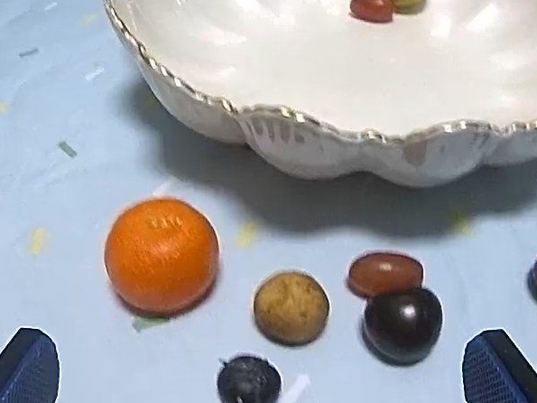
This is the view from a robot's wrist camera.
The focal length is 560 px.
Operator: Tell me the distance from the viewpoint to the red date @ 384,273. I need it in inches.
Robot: About 8.2 in from the camera.
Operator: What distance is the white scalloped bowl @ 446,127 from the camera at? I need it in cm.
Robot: About 18.2 cm from the camera.
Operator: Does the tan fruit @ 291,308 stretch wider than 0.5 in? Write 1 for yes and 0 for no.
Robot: 1
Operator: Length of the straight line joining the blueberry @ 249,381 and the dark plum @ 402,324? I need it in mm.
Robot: Looks like 57 mm.
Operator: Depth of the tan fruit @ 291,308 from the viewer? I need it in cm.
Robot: That's 19.2 cm.
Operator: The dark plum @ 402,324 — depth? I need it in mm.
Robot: Estimated at 186 mm.
